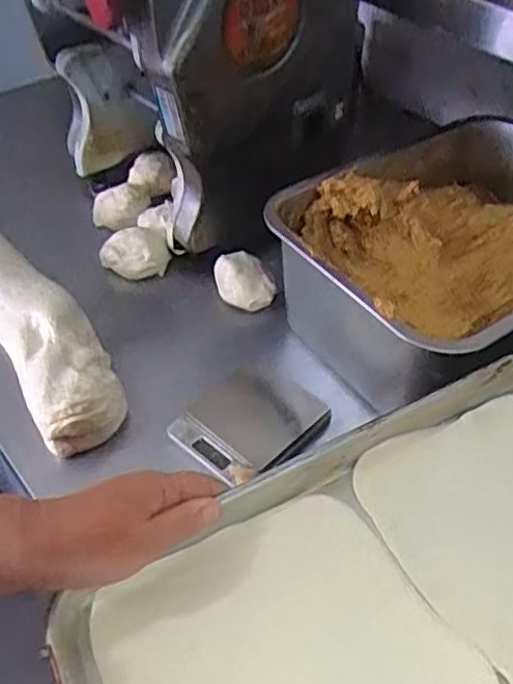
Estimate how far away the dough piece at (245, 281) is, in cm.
77.4
